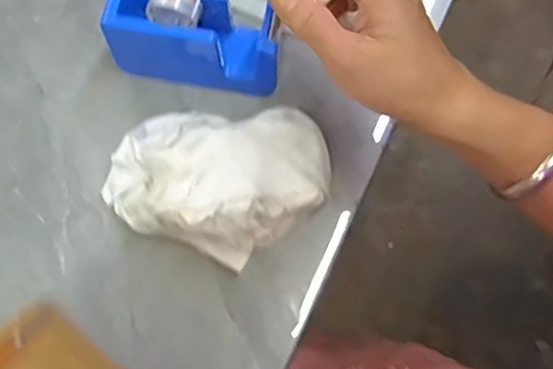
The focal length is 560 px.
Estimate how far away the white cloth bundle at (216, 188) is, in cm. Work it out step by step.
Endpoints: (102, 187), (330, 185)
Actual size ≈ 16.2 cm
Apparent size = √((330 − 102)² + (187 − 185)²) = 228 px
Distance from the camera = focal length × actual size ÷ apparent size = 560 × 16.2 ÷ 228 = 39.8 cm
